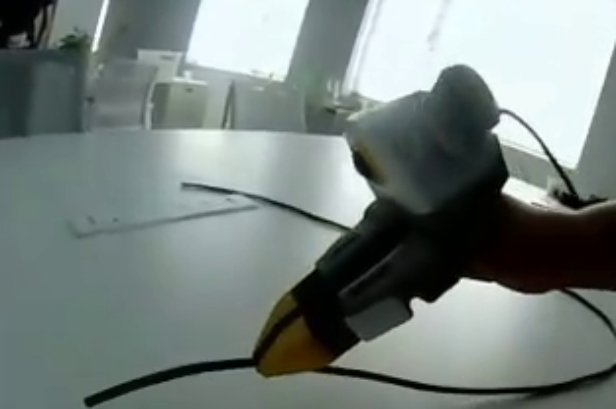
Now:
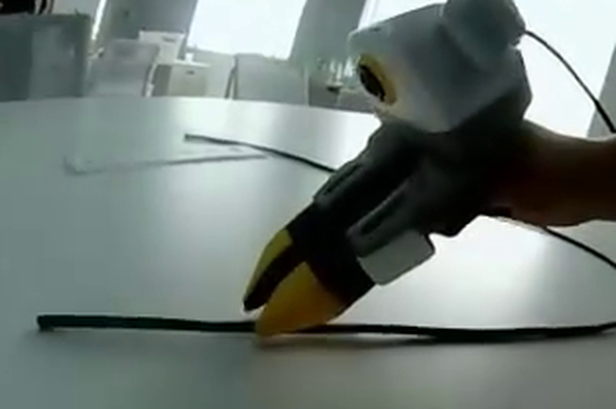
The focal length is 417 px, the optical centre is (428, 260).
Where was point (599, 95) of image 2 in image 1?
[591, 121]
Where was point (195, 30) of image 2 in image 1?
[193, 47]
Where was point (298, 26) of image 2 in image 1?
[295, 45]
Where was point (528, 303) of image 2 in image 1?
[498, 362]
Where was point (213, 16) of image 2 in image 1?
[211, 32]
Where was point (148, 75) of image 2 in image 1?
[147, 93]
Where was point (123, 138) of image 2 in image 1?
[124, 188]
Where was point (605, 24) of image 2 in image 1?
[598, 44]
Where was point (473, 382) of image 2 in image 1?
out of view
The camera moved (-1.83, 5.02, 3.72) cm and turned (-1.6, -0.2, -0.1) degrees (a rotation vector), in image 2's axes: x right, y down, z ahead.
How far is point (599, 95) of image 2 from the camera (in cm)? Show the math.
In image 1: (591, 121)
Lens distortion: too large to triangulate
Estimated depth ≈ 211.5 cm
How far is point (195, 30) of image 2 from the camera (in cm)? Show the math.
In image 1: (193, 47)
Lens distortion: too large to triangulate
Estimated depth ≈ 359.0 cm
